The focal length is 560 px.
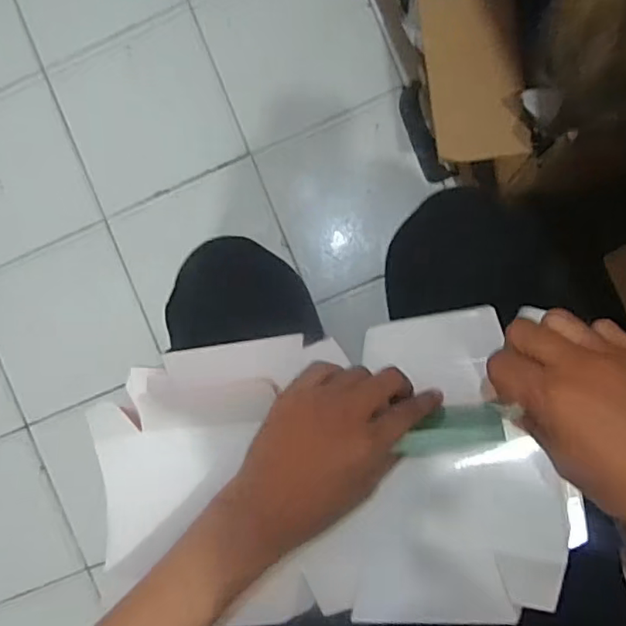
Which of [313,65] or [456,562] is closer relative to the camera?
[456,562]

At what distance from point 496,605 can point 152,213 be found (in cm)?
92.6

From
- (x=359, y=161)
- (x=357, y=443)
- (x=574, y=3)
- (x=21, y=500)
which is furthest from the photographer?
(x=21, y=500)

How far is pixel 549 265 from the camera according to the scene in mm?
809

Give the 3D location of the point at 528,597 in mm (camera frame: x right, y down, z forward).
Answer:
(142, 187, 351)

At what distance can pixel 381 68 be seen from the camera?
1.049 m

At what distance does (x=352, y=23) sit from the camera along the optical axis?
41.64 inches

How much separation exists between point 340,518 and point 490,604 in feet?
0.387

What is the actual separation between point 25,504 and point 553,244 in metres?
1.183

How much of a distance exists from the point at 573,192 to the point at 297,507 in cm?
62.7

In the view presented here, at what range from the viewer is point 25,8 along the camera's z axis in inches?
45.60

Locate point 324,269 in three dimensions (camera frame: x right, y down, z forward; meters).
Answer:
(0.024, -0.075, 1.044)

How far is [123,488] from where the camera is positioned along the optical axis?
405mm

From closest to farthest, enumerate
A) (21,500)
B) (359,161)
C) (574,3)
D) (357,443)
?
(357,443), (574,3), (359,161), (21,500)

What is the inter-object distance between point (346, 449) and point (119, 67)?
40.07 inches

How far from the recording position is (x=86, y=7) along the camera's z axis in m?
1.136

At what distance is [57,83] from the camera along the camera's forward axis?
3.718 feet

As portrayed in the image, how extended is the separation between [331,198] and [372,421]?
2.499ft

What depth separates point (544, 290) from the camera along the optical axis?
817mm

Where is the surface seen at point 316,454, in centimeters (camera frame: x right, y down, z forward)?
(0.3, 9.0, 34.7)

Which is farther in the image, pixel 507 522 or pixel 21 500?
pixel 21 500

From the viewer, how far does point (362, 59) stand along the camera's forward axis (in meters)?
1.054

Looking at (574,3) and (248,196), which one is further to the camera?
(248,196)
